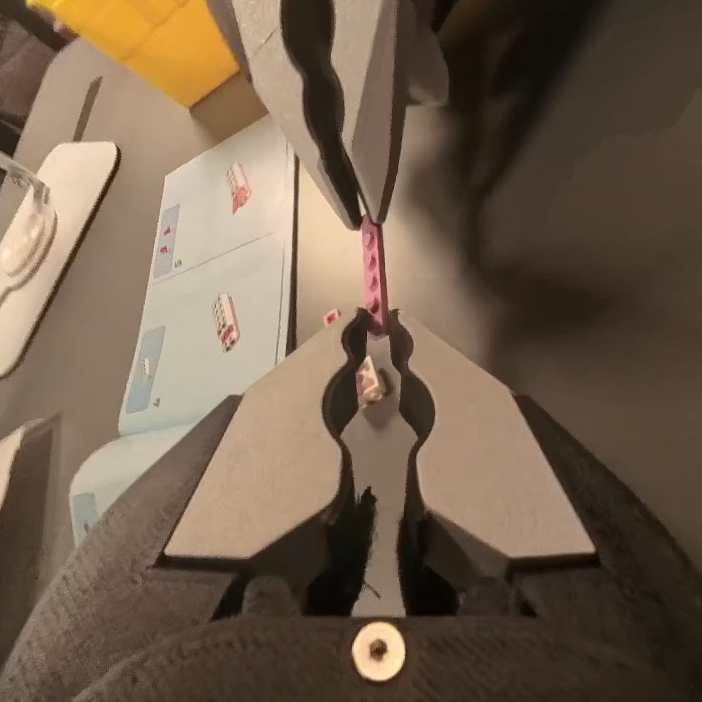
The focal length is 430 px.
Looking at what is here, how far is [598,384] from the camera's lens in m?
0.14

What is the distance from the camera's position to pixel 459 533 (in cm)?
6.6

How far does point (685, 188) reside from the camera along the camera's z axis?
138 mm

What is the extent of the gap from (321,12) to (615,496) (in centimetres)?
18.2

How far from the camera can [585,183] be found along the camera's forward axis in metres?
0.16

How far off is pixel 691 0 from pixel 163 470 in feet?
0.78

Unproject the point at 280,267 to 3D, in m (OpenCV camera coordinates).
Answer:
(-0.036, -0.045, 0.236)

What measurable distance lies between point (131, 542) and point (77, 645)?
14 mm

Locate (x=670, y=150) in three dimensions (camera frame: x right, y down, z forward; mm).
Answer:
(113, -70, 144)

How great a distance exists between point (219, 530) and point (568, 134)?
0.19m

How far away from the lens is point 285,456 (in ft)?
0.27

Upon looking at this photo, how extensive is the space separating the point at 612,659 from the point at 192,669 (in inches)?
1.89

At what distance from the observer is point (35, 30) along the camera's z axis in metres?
2.08

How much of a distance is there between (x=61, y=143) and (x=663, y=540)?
61.1 centimetres

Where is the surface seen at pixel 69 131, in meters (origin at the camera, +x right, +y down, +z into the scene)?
(-0.299, -0.235, 0.493)

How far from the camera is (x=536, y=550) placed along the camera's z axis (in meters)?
0.06

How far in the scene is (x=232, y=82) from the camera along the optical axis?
1.078 feet

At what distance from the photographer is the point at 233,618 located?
60mm
